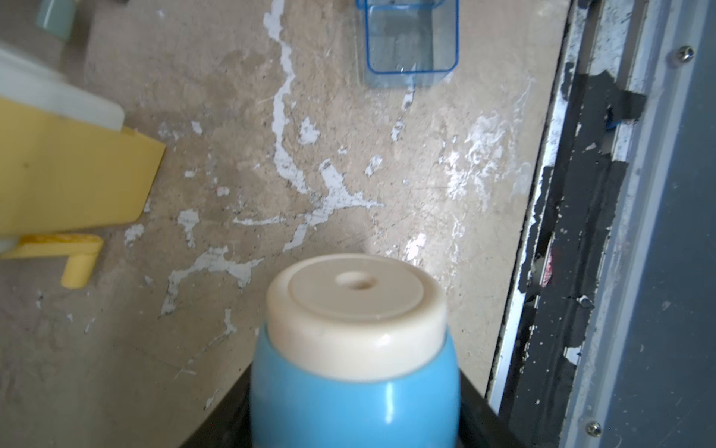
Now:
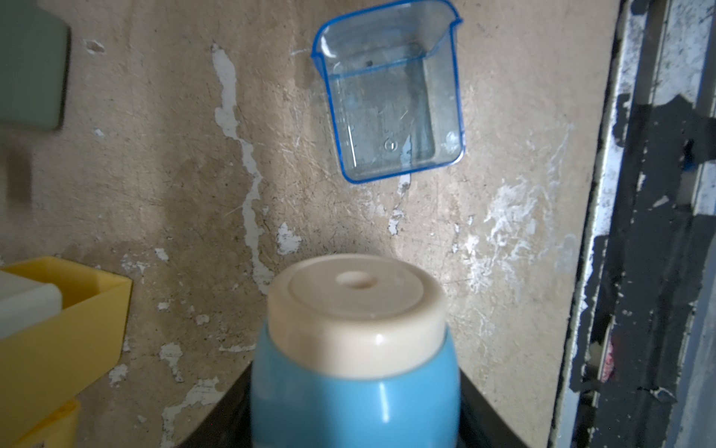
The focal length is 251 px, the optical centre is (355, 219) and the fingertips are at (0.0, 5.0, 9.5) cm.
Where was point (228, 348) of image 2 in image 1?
[242, 221]
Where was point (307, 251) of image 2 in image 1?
[323, 144]
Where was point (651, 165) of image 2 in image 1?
[585, 118]
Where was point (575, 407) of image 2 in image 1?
[521, 306]
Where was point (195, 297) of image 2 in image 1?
[219, 170]
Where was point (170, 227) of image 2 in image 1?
[209, 104]
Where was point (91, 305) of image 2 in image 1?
[138, 141]
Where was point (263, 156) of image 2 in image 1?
[298, 59]
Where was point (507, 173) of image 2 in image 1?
[485, 106]
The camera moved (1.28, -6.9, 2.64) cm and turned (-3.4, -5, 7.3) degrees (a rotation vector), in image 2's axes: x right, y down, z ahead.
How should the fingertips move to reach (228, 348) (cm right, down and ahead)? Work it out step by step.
Match in image 1: (242, 221)
Lens distortion: small
Corrected for the turn = (242, 221) rotated by (3.4, 5, -7.3) degrees = (268, 219)
Shift in y = 219 - 348 = -129 px
Pixels from centre = 219 - 219 = 0 px
Depth = (focal length * move down - pixels from centre * move ahead) / shift = (251 * (-6.9) - 0 * 2.64) / (-129) = (-1731.9 - 0) / (-129) = -1731.9 / (-129) = 13.4 cm
Right of the camera ~ -6.8 cm
Down from the camera ~ 6.4 cm
Offset = (right, down, depth) - fingertips = (-6.8, 6.4, 13.4) - (0.0, 5.0, 9.5) = (-6.8, 1.4, 3.9) cm
Is that point where the fingertips would close? no
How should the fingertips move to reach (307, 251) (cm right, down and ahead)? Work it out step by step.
Match in image 1: (323, 144)
Lens distortion: small
Corrected for the turn = (323, 144) rotated by (3.4, 5, -7.3) degrees = (334, 132)
Shift in y = 132 - 251 = -119 px
Pixels from centre = 132 - 219 = -87 px
Depth = (focal length * move down - pixels from centre * move ahead) / shift = (251 * (-6.9) - (-87) * 2.64) / (-119) = (-1731.9 - (-229.68)) / (-119) = -1502.22 / (-119) = 12.6 cm
Right of the camera = (x - centre x) * depth / focal length = (307 - 355) * 12.6 / 251 = -2.4 cm
Down from the camera = (y - centre y) * depth / focal length = (251 - 219) * 12.6 / 251 = 1.6 cm
Offset = (right, down, depth) - fingertips = (-2.4, 1.6, 12.6) - (0.0, 5.0, 9.5) = (-2.4, -3.4, 3.1) cm
Is that point where the fingertips would close? no
